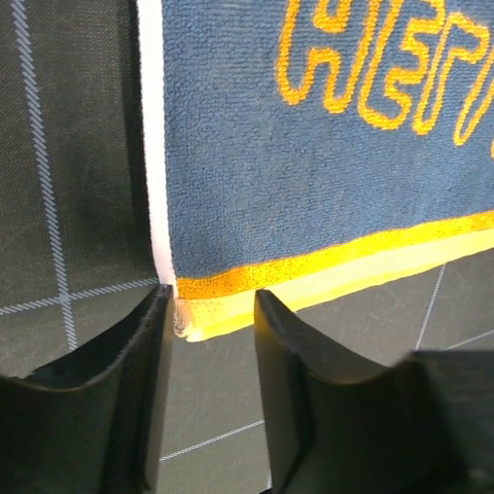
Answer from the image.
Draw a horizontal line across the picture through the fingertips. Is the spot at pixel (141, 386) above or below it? below
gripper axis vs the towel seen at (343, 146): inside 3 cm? no
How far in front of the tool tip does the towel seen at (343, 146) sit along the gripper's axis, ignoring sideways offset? 0.051 m
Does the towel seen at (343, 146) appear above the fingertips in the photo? yes
